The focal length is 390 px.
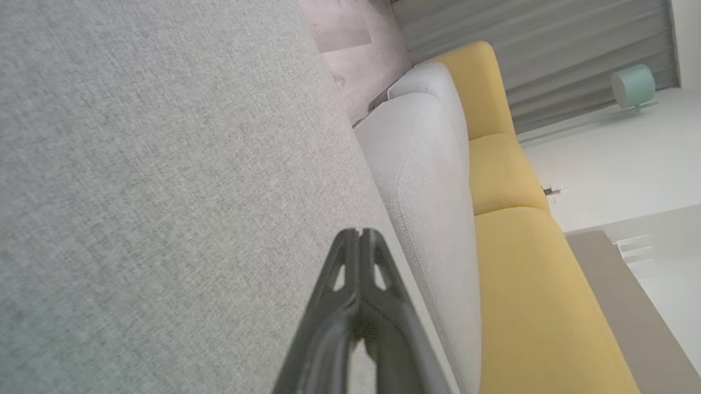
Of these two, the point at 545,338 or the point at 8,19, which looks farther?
the point at 545,338

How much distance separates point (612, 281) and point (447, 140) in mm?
925

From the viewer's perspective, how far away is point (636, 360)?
114.3 centimetres

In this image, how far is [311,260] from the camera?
227mm

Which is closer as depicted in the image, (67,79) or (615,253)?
(67,79)

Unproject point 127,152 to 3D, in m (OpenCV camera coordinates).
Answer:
(-0.080, -0.016, 0.138)

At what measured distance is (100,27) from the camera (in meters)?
0.14

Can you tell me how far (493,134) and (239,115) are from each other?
9.117 feet

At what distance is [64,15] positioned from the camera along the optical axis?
13.1 centimetres

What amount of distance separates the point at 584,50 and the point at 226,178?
3.85 m

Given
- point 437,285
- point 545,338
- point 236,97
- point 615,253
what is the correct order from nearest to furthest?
point 236,97 < point 437,285 < point 545,338 < point 615,253

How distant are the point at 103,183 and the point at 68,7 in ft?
0.21

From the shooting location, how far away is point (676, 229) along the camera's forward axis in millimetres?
1746

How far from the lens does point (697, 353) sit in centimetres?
135.0

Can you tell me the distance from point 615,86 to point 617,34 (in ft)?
1.82

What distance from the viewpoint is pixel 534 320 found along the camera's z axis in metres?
1.03

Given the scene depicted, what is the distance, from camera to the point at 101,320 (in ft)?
0.38

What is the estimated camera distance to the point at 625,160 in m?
2.33

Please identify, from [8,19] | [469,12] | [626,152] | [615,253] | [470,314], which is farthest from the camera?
[469,12]

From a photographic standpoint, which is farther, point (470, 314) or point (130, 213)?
point (470, 314)

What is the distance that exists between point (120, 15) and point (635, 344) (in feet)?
5.10

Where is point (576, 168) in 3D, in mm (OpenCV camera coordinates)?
(1482, -187, 2491)

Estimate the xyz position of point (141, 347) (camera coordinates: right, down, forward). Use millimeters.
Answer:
(-69, 50, 124)
